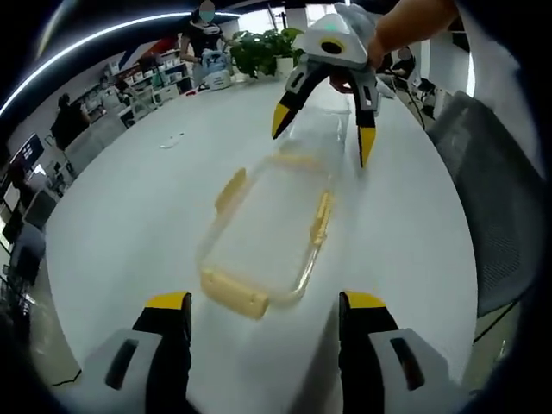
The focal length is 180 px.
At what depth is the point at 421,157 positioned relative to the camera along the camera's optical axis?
244 mm

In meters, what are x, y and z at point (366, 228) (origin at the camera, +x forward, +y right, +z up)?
(0.173, 0.099, -0.021)

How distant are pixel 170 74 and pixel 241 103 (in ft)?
15.980

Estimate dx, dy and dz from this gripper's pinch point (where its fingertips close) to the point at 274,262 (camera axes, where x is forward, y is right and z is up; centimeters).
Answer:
(3.9, 0.4, 0.1)

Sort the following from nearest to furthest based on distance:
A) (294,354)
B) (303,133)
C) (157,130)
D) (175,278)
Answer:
(294,354)
(175,278)
(303,133)
(157,130)

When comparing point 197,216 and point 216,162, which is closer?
point 197,216

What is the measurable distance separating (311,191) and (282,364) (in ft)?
0.600

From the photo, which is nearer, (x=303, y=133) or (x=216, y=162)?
(x=216, y=162)

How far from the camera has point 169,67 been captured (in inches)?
119.73

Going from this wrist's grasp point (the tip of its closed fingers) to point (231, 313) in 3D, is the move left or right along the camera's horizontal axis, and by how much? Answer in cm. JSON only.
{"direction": "left", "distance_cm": 3.3}

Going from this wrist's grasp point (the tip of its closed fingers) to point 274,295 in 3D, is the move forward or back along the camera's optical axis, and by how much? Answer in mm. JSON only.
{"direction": "forward", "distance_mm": 19}

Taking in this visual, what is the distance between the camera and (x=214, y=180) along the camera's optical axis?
9.85 inches

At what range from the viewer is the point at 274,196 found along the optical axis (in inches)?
8.51

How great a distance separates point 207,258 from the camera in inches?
6.79

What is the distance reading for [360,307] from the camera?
8.3cm

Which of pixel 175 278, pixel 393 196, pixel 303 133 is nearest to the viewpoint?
pixel 175 278

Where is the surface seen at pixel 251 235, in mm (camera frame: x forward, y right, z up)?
(185, -22, -27)

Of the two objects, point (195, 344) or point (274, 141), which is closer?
point (195, 344)

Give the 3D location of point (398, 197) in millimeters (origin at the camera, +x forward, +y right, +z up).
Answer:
(192, 161, 14)

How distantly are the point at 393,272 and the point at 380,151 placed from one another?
0.685 feet

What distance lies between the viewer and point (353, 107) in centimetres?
39.9

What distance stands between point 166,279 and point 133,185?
0.778ft

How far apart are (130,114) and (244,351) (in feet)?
9.949

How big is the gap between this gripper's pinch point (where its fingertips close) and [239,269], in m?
0.048

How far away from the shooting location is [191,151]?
32.2 centimetres

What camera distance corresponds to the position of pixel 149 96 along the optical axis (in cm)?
188.2

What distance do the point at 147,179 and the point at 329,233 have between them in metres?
0.324
